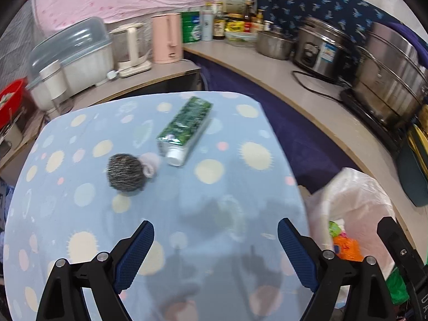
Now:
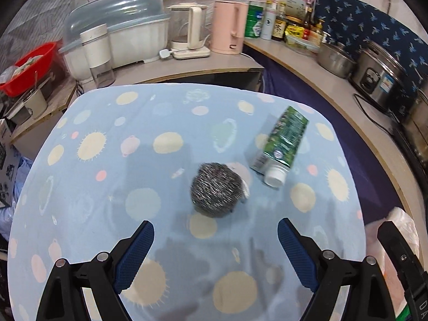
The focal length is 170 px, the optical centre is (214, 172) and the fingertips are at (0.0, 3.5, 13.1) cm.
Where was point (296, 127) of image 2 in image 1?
[194, 112]
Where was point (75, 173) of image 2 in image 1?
[45, 183]
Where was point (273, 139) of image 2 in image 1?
[169, 127]
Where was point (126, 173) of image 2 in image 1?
[75, 175]
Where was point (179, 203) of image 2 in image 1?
[106, 189]
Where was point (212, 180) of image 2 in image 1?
[114, 165]
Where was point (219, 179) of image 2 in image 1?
[119, 164]
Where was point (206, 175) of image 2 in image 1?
[110, 163]
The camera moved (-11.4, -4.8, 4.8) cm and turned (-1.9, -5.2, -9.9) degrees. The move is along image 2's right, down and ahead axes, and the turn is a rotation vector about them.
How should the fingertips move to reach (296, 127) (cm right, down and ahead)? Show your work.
Match in image 1: (194, 112)
Lens distortion: too large to triangulate
Depth by eye ≈ 23.0 cm
Right of the camera ≈ 12.4 cm
Down from the camera ≈ -6.8 cm
From the fingertips = (right, down, depth) − fingertips = (12.4, -6.8, 23.0) − (0.0, 3.5, 13.1) = (12.4, -10.3, 9.9) cm
Would the fingertips close on that exact spot? no
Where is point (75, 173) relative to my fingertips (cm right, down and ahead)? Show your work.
Match in image 1: (45, 183)
Lens distortion: too large to triangulate
Depth by eye ≈ 20.9 cm
Right of the camera ≈ -22.7 cm
Down from the camera ≈ 0.2 cm
From the fingertips = (right, down, depth) − fingertips = (-22.7, 0.2, 20.9) − (0.0, 3.5, 13.1) = (-22.7, -3.3, 7.8) cm
Would the fingertips close on that exact spot? no
